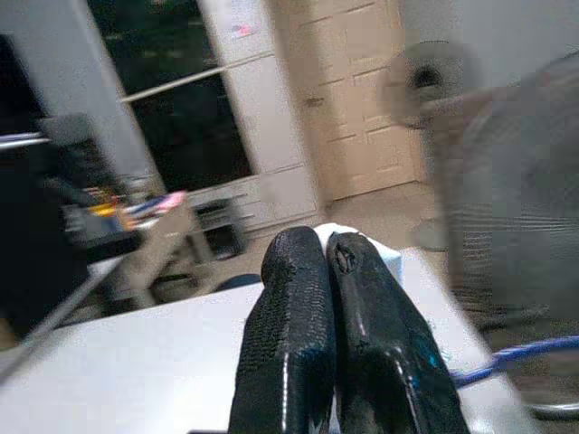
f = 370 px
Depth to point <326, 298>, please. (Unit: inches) 2.6
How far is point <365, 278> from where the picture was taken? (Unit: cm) 6.9
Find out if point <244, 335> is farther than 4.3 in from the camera no
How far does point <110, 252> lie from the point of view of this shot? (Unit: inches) 36.9
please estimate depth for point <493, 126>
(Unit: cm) 57.2
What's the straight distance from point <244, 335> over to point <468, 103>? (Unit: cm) 80.0
